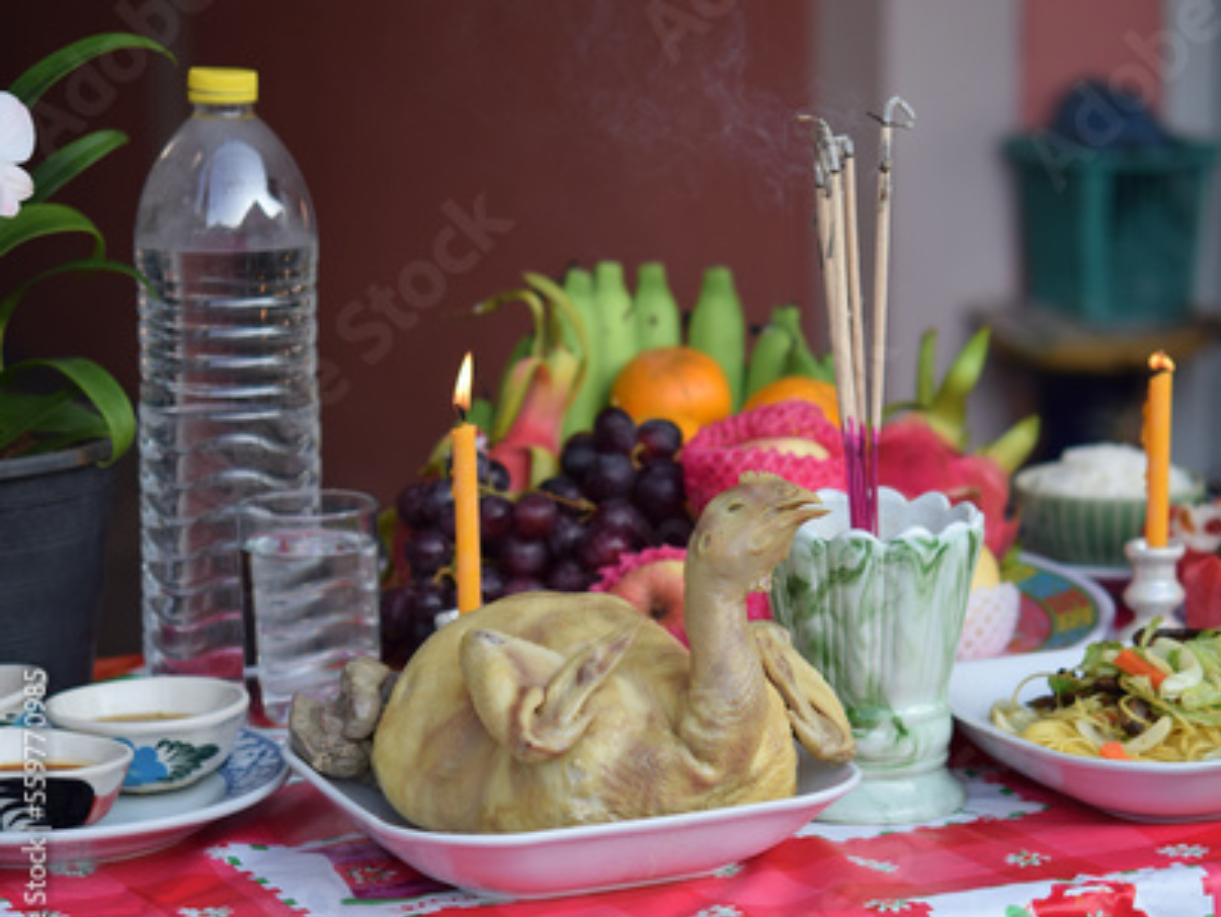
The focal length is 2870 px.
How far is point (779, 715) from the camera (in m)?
1.259
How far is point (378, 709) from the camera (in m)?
1.297
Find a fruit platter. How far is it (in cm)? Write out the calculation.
Pixel: (666, 450)
Edges: (399, 493), (1037, 420)
Apparent size = sqrt((1037 - 399)**2 + (493 - 420)**2) = 642 px
True size ~ 36.7 cm
Distance from the camera = focal length * true size / apparent size = 2870 * 36.7 / 642 = 164.1 cm
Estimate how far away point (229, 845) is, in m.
1.313
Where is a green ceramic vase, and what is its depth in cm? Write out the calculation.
Pixel: (885, 642)
Edges: (882, 490), (900, 821)
Apparent size = sqrt((900 - 882)**2 + (821 - 490)**2) = 331 px
True size ~ 15.4 cm
Distance from the camera = focal length * true size / apparent size = 2870 * 15.4 / 331 = 133.5 cm
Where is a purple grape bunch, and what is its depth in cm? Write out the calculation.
Pixel: (542, 523)
Edges: (381, 596), (678, 460)
Apparent size = sqrt((678 - 381)**2 + (596 - 460)**2) = 327 px
True size ~ 17.8 cm
Distance from the camera = focal length * true size / apparent size = 2870 * 17.8 / 327 = 156.2 cm
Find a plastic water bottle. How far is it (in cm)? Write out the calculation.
Pixel: (223, 365)
Edges: (198, 669), (241, 74)
Apparent size = sqrt((241 - 198)**2 + (669 - 74)**2) = 597 px
True size ~ 33.8 cm
Distance from the camera = focal length * true size / apparent size = 2870 * 33.8 / 597 = 162.5 cm
